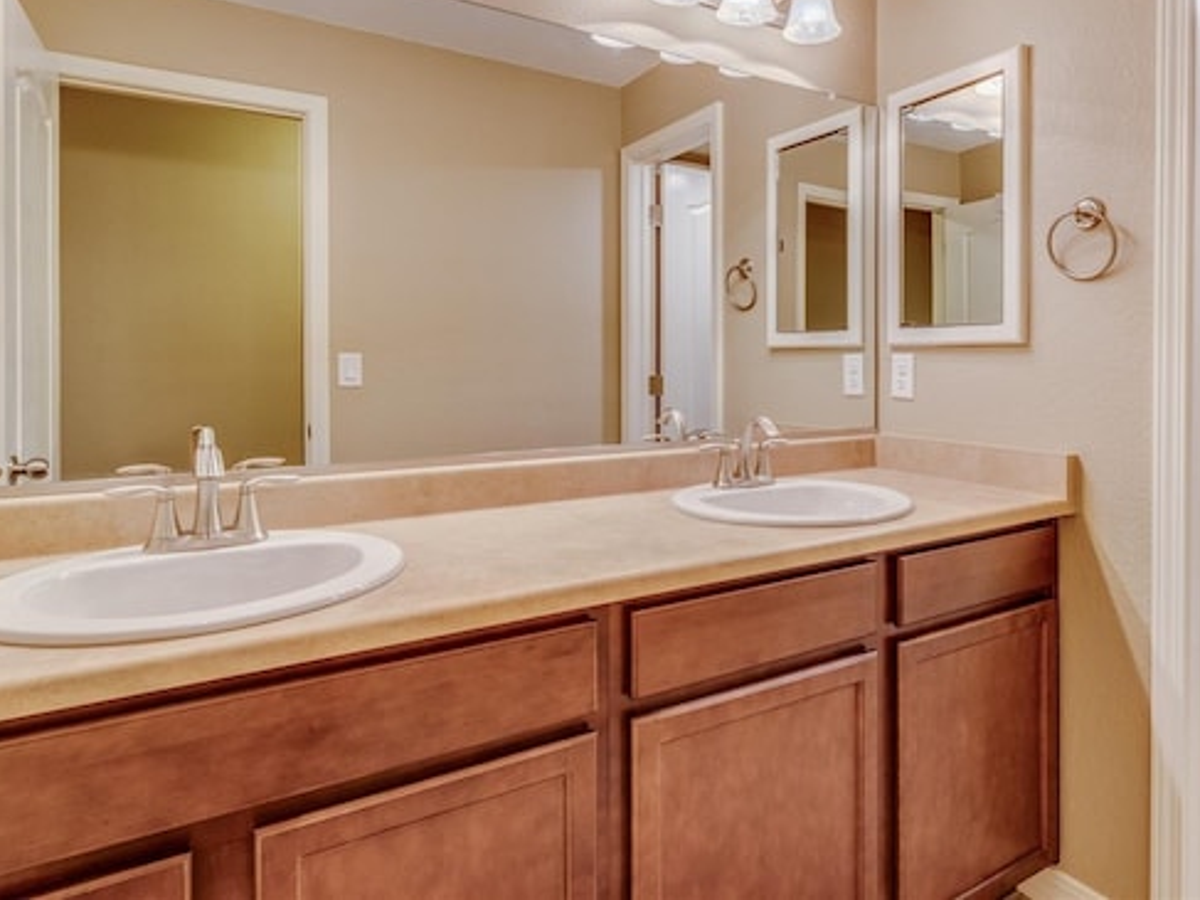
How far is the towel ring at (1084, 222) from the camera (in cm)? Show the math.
Edge pixels: (1084, 197), (1083, 283)
Actual size ~ 18.1 cm
Size in the image = sqrt((1084 - 1083)**2 + (283 - 197)**2) = 86 px
Focal length ~ 750 px
Distance = focal length * actual size / size in the image = 750 * 18.1 / 86 = 157.8 cm
